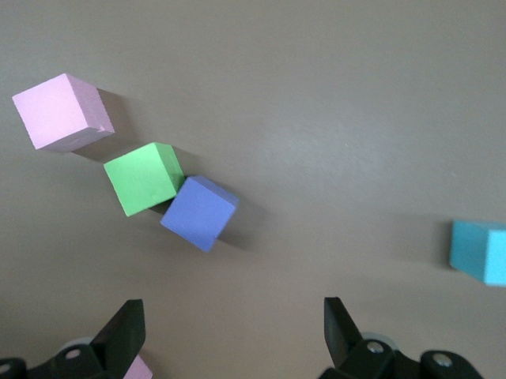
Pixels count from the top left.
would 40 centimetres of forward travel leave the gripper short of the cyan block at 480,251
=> Nope.
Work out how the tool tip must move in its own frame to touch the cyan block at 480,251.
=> 26.0 centimetres right, 2.7 centimetres down and 16.5 centimetres forward.
